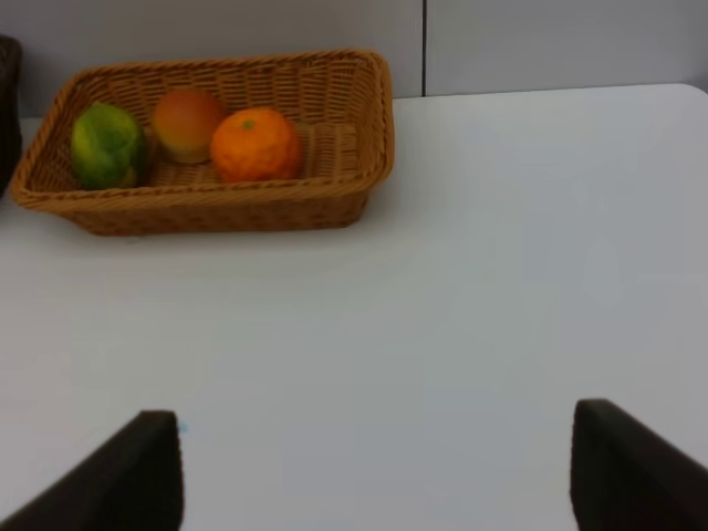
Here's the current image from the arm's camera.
Operator: camera to the spot at pixel (388, 242) distance pls
[centimetres] Leave out the unit.
Robot: 53.8
Operator: Check if the spot at pixel (520, 243) is closer to camera than the spot at pixel (305, 31).
Robot: yes
Operator: How long would a straight line from the spot at pixel (52, 144) to the tan basket at pixel (222, 204) be in centimetres? Leave out the unit.
Robot: 17.9
Operator: Estimate the camera's range to the tan basket at pixel (222, 204). [centimetres] Leave out the unit.
Robot: 49.9
Operator: In terms of distance from the camera, does the spot at pixel (212, 448) exceed the spot at pixel (74, 62)?
Robot: no
